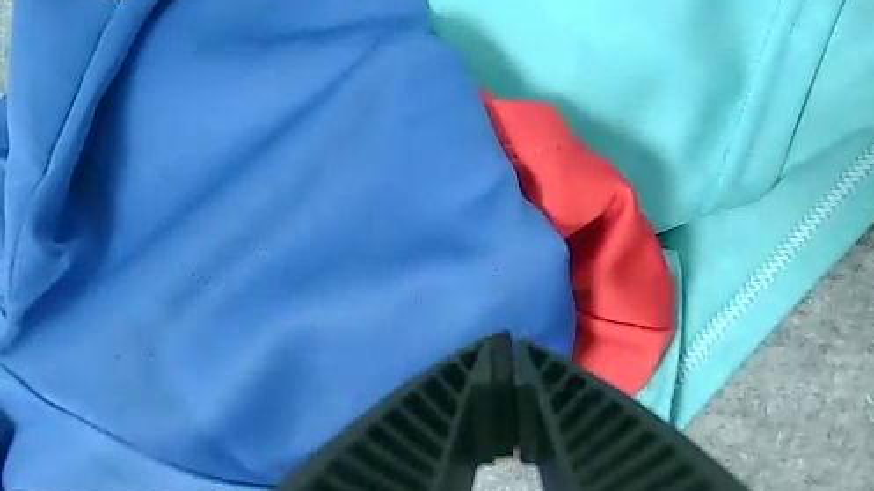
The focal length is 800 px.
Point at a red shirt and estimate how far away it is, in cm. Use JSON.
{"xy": [607, 263], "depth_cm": 20.2}
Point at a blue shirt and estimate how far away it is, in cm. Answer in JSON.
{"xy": [248, 187], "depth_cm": 19.8}
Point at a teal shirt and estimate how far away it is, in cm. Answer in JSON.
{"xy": [704, 29], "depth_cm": 22.3}
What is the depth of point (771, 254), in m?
0.23
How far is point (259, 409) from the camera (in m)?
0.19
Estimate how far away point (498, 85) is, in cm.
22.2
